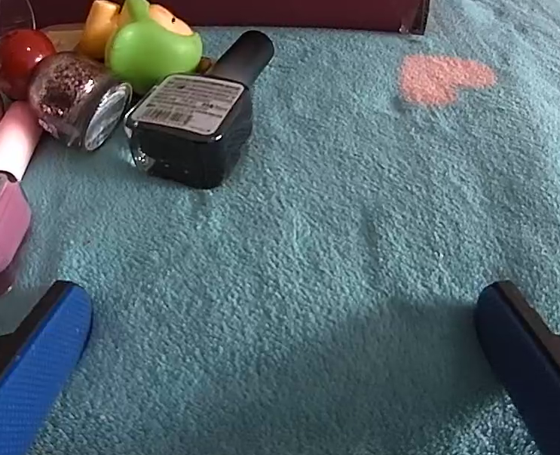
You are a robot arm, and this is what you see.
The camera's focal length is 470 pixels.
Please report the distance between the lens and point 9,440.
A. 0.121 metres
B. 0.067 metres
B
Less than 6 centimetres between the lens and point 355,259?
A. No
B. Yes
A
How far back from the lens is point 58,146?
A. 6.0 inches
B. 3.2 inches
A
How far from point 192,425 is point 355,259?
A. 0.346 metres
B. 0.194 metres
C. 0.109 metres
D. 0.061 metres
D
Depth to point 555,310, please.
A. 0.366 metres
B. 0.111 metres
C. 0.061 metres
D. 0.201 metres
B
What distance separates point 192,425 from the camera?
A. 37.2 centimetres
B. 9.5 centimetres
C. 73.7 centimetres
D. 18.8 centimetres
B
